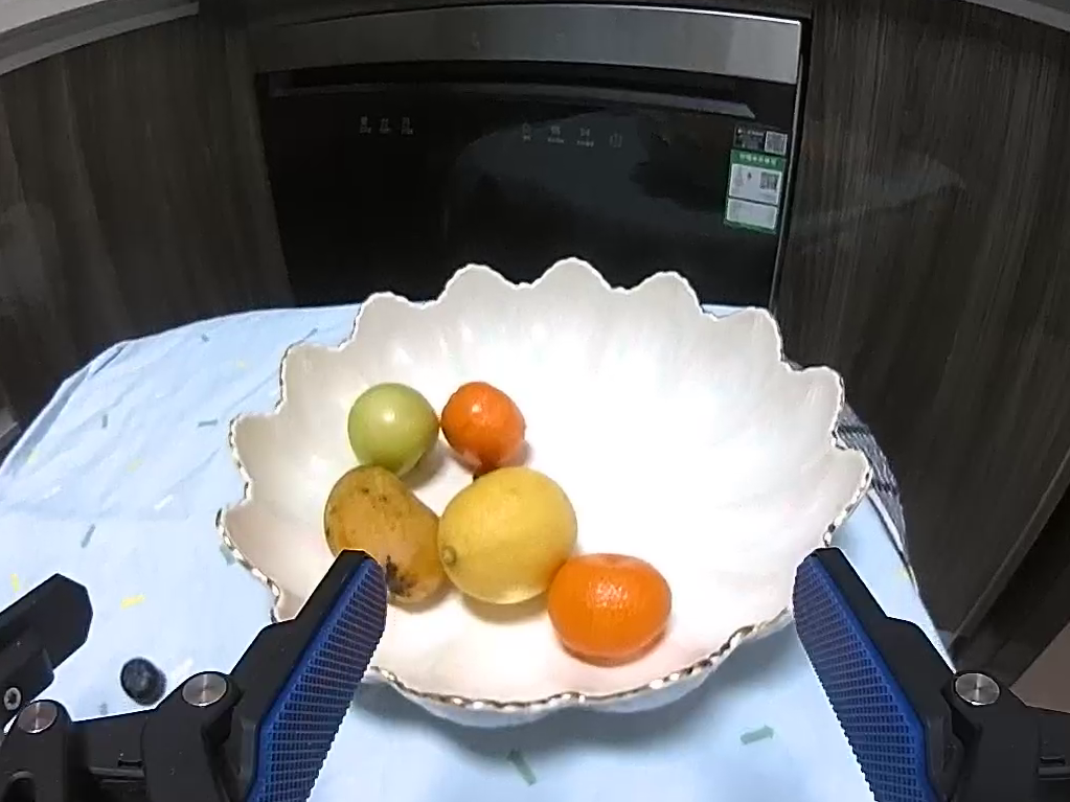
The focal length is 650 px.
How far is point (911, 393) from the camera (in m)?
0.523
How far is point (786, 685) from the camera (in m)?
0.234
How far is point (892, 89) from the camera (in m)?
0.397
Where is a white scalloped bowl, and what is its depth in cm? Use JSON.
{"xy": [692, 453], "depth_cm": 33.9}
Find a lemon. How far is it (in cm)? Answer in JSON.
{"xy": [506, 532], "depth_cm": 23.6}
